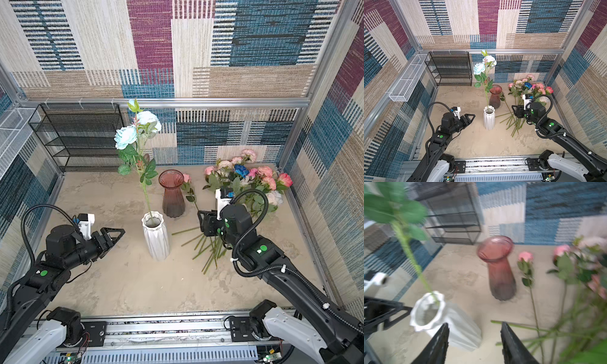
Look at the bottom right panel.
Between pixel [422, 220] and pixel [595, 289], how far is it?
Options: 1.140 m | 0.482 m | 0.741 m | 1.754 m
0.482 m

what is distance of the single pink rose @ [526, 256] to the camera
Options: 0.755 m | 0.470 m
0.470 m

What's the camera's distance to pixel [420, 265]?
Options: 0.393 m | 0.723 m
0.723 m

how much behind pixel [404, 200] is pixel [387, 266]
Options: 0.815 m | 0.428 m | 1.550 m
0.428 m

